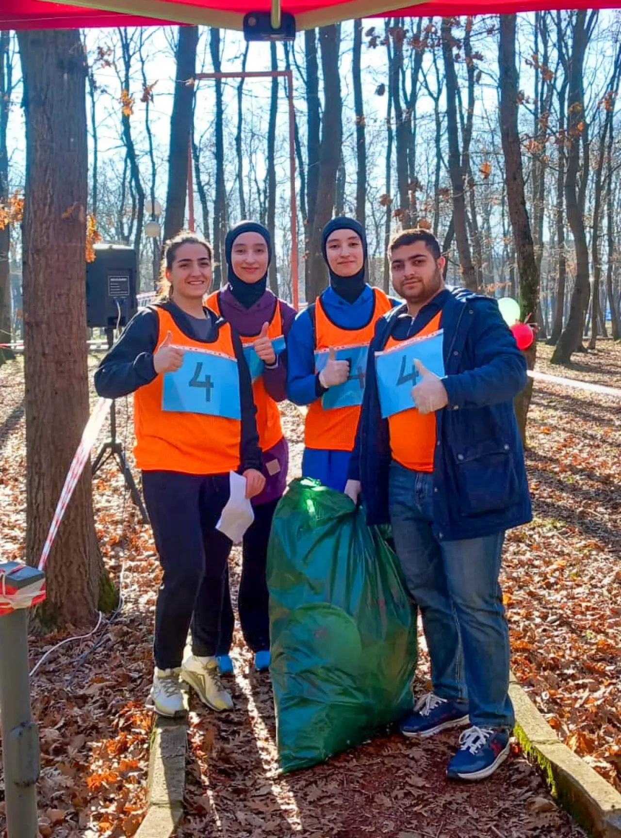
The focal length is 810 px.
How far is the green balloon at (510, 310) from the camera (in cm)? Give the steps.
Opposite edges: (503, 297), (514, 324)
Real size ≈ 19.6 cm
Size in pixels = √((514 − 503)² + (324 − 297)²) = 29 px
Depth = focal length × real size / size in pixels = 810 × 19.6 / 29 = 547.4 cm
